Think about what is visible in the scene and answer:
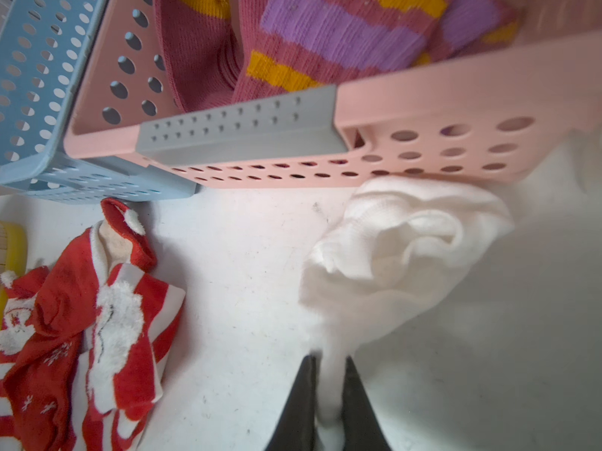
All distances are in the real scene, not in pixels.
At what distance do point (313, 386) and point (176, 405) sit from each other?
0.142 metres

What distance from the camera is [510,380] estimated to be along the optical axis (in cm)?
9.4

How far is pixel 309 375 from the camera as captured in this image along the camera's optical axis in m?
0.080

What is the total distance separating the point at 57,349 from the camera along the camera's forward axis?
25.1cm

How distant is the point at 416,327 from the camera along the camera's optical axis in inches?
4.48

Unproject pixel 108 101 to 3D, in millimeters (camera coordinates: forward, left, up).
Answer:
(144, 102, 62)

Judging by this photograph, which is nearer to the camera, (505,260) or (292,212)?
(505,260)

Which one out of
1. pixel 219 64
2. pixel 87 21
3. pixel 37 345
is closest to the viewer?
pixel 219 64

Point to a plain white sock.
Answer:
(402, 241)

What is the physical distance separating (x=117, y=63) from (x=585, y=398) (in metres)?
0.255

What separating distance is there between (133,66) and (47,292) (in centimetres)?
21.4

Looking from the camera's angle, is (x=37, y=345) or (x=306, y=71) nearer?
(x=306, y=71)

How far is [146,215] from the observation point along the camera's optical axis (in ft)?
0.769

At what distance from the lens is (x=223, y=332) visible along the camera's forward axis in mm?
168

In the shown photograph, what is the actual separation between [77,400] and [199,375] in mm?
123

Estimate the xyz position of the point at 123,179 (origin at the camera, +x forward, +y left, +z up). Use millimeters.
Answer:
(168, 109, 27)

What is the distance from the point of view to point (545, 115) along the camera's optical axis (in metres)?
0.057

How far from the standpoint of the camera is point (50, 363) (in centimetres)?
23.6
